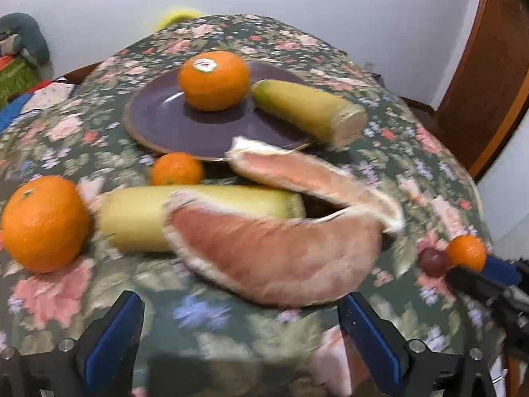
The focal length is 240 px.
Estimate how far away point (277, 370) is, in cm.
9.4
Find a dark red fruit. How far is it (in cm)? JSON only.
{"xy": [433, 262], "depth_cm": 12.1}
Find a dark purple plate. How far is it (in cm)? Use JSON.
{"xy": [163, 124], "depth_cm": 19.4}
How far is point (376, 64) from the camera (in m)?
1.282
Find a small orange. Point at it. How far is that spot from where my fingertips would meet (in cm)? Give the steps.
Where the fingertips would meet: at (242, 288), depth ≈ 13.1 cm
Small orange: at (177, 170), depth ≈ 14.0 cm
Ahead = object depth - fingertip depth = 14.0 - 13.1 = 0.9 cm
Right of the fingertips ≈ -3.9 cm
Down from the fingertips ≈ -6.7 cm
Straight-line distance = √(ahead² + right² + down²) = √(0.9² + (-3.9)² + (-6.7)²) = 7.8 cm
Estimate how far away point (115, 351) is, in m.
0.072
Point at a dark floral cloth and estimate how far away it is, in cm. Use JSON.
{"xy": [202, 386], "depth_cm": 8.8}
